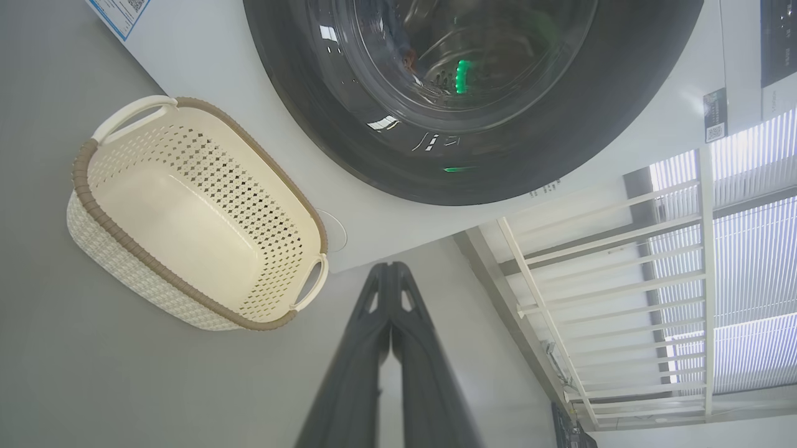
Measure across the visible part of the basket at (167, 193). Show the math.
Real size ≈ 28.5 cm
Edge pixels: (96, 129), (298, 310)
Apparent size = √((298 - 96)² + (310 - 129)²) = 271 px
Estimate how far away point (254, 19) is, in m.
0.338
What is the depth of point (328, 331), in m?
0.605
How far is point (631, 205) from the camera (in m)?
1.328
